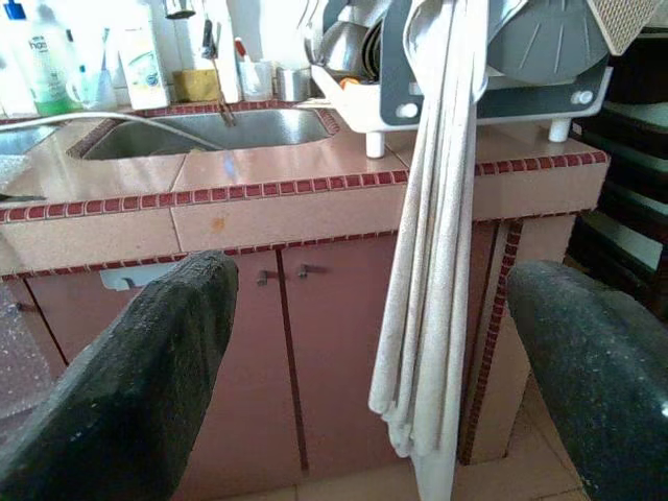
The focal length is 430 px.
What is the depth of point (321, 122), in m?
0.780
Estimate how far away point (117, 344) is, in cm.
6.2
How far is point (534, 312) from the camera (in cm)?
8.8
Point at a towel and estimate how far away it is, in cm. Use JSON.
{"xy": [415, 383], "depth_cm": 65.5}
